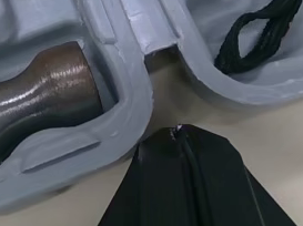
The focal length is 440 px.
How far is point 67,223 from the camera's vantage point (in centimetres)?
10.1

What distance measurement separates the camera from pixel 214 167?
0.080 m

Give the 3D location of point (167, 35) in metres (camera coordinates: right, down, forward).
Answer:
(0.003, -0.017, 0.097)

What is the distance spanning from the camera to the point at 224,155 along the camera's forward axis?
8.4 cm

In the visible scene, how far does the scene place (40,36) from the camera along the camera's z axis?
0.102 metres

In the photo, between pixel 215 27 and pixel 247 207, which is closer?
pixel 247 207

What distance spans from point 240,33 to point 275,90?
18 millimetres

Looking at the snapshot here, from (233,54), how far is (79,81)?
0.111 ft

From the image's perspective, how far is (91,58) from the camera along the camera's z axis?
99mm

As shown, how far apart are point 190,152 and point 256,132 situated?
0.028 meters

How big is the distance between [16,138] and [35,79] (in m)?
0.014

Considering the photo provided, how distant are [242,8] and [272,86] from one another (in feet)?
0.077

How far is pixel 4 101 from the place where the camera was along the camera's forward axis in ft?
0.302

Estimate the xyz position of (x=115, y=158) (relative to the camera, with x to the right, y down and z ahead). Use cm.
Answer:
(-0.7, 0.9, 8.8)

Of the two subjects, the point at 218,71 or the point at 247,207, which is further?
the point at 218,71

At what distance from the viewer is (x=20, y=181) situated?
0.087 meters

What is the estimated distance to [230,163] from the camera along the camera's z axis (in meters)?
0.082

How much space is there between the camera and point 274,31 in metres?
0.102

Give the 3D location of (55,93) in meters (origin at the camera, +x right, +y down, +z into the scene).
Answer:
(-0.021, -0.004, 0.093)

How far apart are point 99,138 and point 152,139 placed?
0.011 meters
